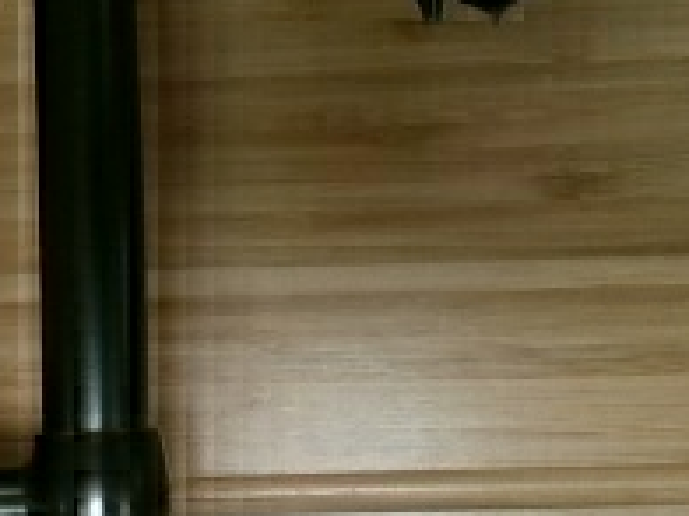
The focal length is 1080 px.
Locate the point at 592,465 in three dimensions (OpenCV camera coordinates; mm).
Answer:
(61, 51, 278)

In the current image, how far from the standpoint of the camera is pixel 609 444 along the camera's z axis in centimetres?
27.9

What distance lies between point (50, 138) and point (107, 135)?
0.012 meters

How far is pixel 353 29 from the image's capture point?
28.8 centimetres

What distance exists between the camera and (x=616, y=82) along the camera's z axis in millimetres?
288

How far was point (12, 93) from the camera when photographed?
0.282m

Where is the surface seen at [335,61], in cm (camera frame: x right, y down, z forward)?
(-0.2, -5.2, 28.6)

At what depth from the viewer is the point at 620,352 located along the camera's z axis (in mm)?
281

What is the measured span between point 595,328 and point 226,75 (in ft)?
0.377

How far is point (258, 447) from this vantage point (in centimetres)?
27.6

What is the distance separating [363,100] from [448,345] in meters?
0.067

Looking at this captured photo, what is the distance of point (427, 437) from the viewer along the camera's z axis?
277 millimetres

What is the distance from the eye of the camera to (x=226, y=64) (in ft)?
0.936

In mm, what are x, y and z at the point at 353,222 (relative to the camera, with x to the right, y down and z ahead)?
(2, -9, 282)

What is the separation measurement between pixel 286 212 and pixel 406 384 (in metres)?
0.053

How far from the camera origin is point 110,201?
8.71 inches

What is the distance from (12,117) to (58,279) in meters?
0.081
